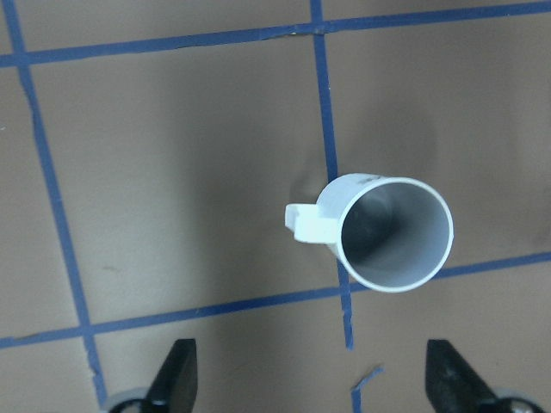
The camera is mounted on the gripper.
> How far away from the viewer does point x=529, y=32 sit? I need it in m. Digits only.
0.361
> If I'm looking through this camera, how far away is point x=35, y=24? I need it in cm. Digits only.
31.8
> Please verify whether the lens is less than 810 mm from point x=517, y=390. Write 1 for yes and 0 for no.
1
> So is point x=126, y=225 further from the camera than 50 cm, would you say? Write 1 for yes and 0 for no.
0
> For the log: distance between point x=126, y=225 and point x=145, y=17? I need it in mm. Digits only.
176
